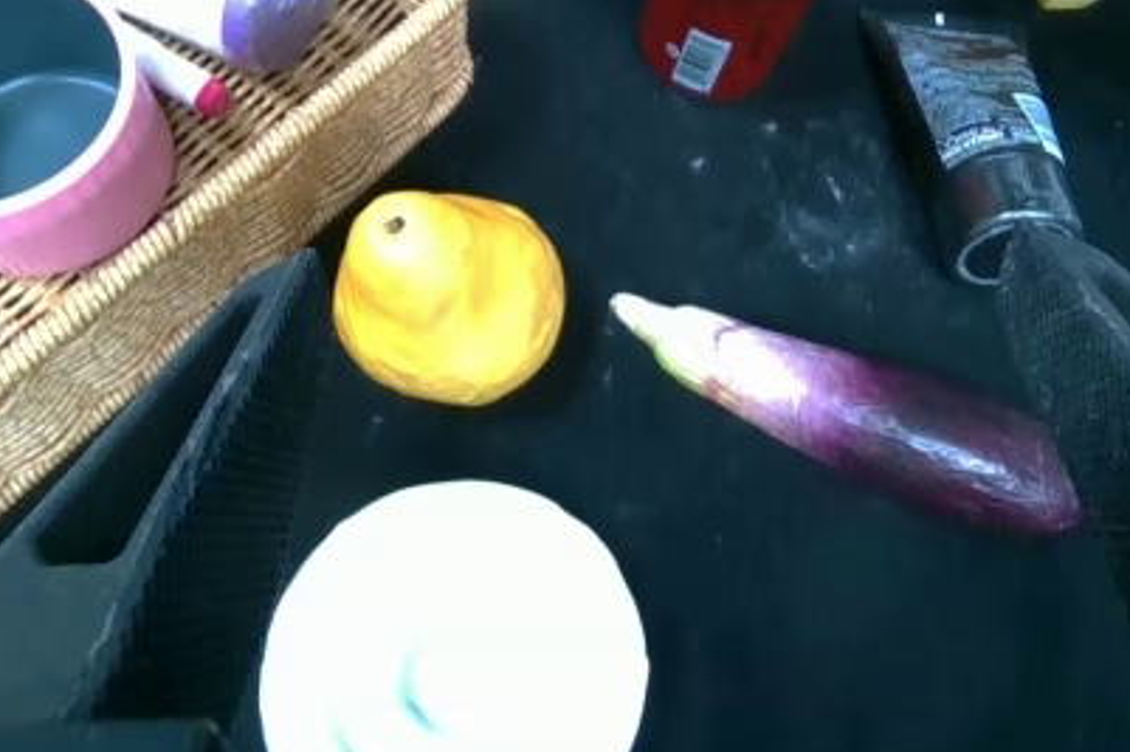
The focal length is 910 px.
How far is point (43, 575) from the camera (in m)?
0.070
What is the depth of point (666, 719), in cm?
28.5
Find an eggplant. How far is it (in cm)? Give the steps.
Position in the image: (956, 454)
Edges: (829, 462), (864, 358)
Size in pixels = √((864 - 829)² + (462 - 358)²) = 110 px
Physical size ≈ 3.6 cm
Depth = focal length × physical size / size in pixels = 910 × 3.6 / 110 = 29.8 cm
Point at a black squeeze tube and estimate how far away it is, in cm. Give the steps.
Position in the image: (951, 60)
Edges: (912, 152), (1045, 103)
Size in pixels = √((1045 - 912)² + (152 - 103)²) = 142 px
Physical size ≈ 5.4 cm
Depth = focal length × physical size / size in pixels = 910 × 5.4 / 142 = 34.6 cm
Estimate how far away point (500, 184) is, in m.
0.344
